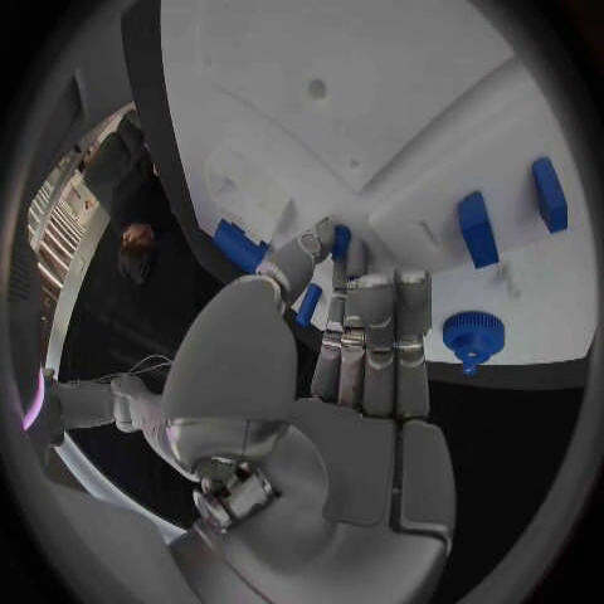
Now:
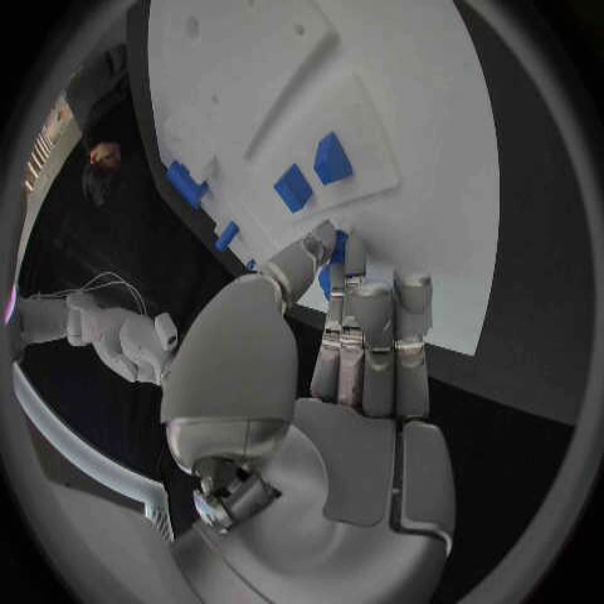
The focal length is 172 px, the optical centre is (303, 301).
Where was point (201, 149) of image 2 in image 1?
[269, 190]
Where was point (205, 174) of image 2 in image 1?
[276, 227]
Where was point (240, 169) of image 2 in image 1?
[339, 209]
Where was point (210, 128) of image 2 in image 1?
[283, 155]
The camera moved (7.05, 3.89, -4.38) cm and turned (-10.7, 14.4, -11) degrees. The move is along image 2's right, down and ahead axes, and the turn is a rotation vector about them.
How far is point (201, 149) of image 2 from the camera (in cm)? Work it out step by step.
Match in image 1: (269, 190)
Lens distortion: too large to triangulate
Depth: about 13.4 cm
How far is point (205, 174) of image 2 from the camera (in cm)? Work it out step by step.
Match in image 1: (276, 227)
Lens distortion: too large to triangulate
Depth: about 15.8 cm
